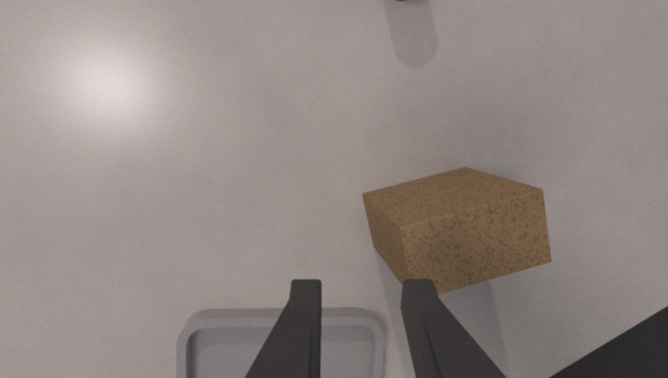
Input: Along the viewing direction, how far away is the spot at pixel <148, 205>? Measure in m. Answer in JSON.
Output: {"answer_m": 0.256}
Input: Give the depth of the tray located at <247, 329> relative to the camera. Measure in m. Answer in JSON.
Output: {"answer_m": 0.276}
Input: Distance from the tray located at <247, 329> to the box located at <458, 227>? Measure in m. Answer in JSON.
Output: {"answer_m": 0.160}
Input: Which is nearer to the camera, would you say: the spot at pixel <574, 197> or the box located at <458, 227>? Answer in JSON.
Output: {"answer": "box located at <458, 227>"}
